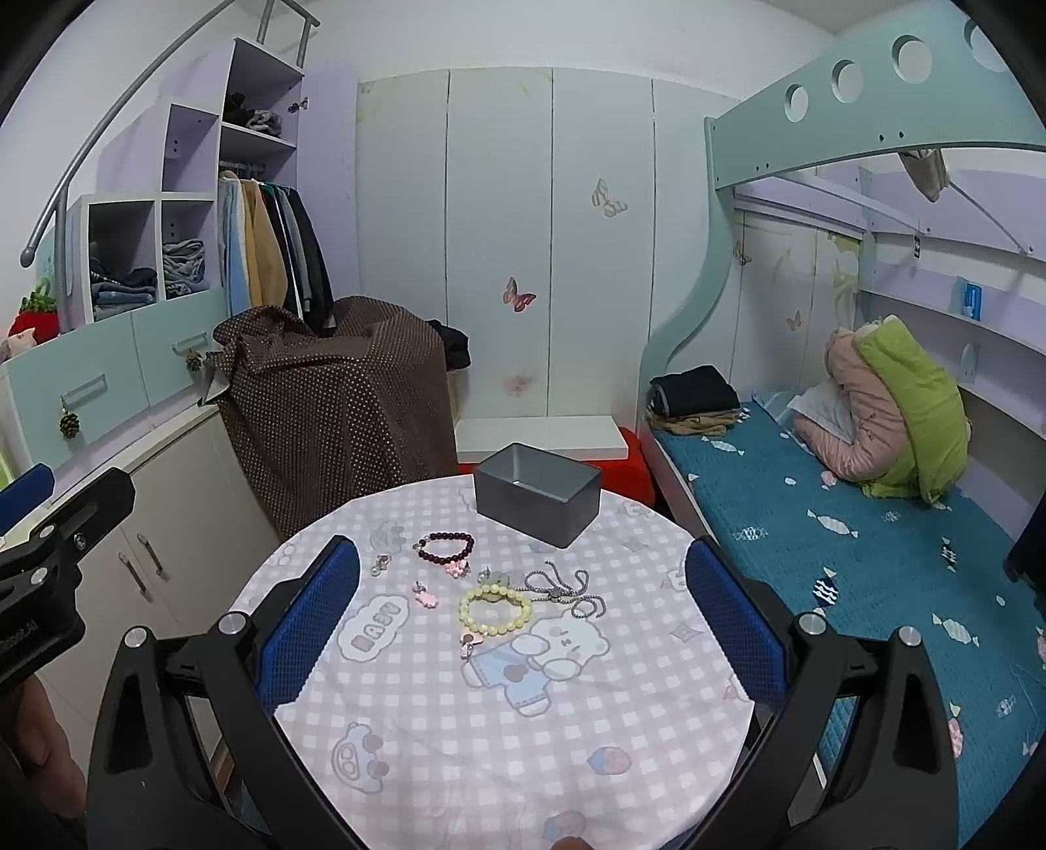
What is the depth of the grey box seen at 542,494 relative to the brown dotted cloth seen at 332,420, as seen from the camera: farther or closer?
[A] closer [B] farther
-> A
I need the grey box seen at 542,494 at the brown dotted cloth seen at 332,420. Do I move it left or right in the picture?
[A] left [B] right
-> A
